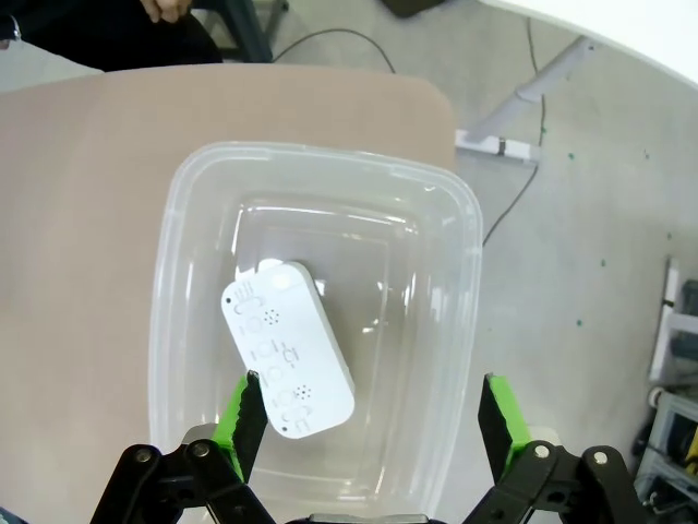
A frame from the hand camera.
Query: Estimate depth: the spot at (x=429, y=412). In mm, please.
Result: About 281 mm.
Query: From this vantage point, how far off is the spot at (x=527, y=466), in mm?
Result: About 82 mm.
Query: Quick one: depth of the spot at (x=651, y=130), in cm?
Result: About 133 cm.
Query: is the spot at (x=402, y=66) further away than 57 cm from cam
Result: Yep.
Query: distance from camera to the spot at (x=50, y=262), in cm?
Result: About 33 cm.
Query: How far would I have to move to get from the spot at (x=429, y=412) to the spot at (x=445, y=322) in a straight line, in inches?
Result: About 3 in.
